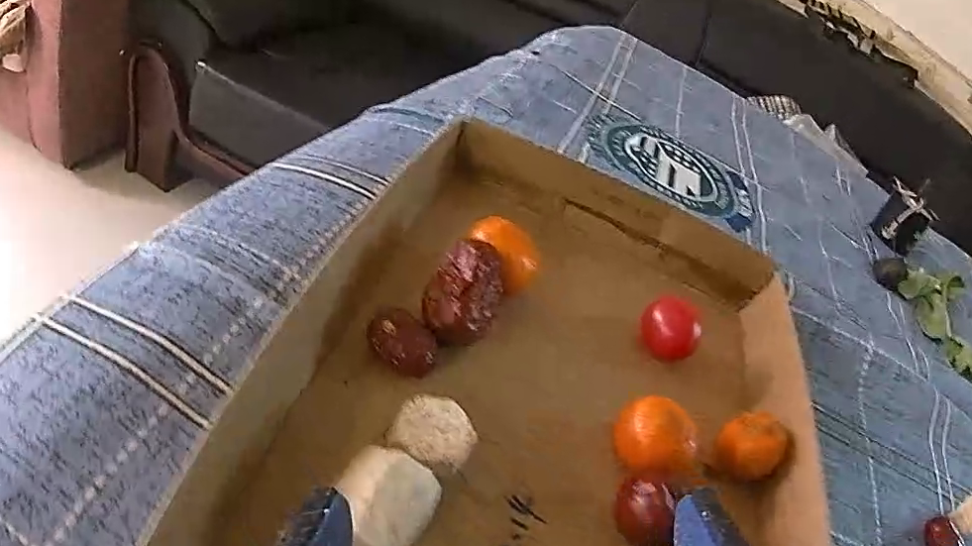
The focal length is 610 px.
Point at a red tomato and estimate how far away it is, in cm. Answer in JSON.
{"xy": [668, 325], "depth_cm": 28.1}
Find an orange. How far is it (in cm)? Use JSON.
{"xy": [519, 258], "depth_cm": 26.8}
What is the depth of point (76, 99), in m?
1.098
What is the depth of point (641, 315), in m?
0.312
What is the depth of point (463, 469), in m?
0.212
